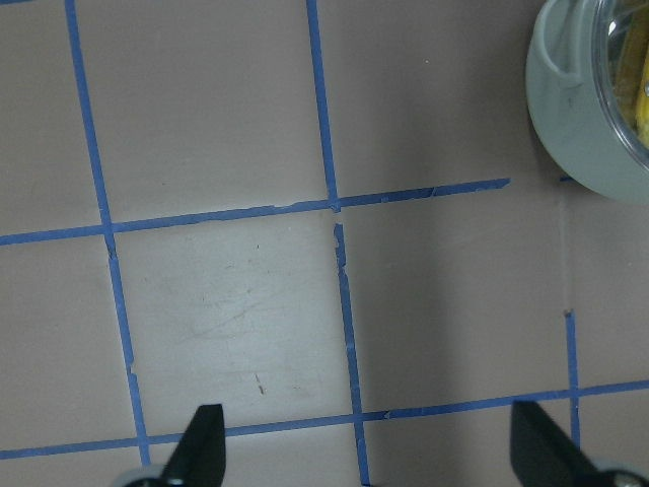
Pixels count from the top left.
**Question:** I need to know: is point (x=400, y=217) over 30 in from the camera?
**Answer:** nope

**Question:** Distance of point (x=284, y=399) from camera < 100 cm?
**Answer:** yep

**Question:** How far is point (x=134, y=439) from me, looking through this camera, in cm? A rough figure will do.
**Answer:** about 52 cm

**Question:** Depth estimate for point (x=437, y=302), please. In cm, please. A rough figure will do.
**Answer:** about 50 cm

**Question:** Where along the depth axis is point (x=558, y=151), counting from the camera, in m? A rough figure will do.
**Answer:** about 0.43 m

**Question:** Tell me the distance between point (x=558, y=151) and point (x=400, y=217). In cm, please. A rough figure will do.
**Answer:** about 16 cm

